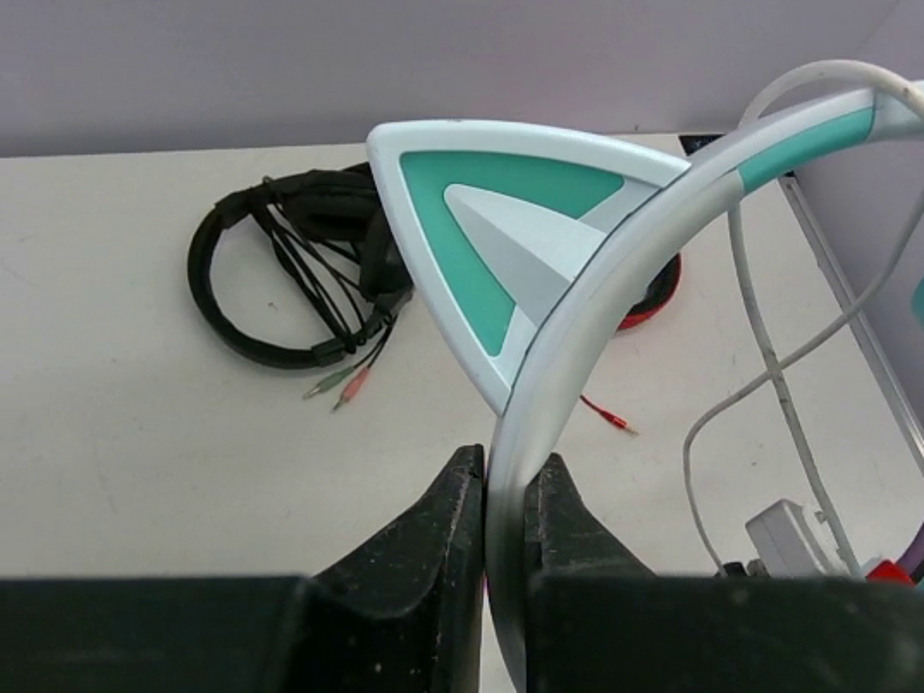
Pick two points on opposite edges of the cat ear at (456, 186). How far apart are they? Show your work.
Actual size ≈ 4.2 cm
Edges: (379, 128), (576, 276)
Size in the image = √((576 - 379)² + (276 - 128)²) = 246 px
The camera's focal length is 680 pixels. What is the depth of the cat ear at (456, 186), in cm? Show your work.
Depth = focal length × actual size / size in the image = 680 × 4.2 / 246 = 11.6 cm
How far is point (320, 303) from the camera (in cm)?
57.2
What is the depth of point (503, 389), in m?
0.121
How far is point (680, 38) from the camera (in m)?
0.666
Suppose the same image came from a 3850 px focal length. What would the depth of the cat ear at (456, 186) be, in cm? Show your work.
Depth = focal length × actual size / size in the image = 3850 × 4.2 / 246 = 65.7 cm
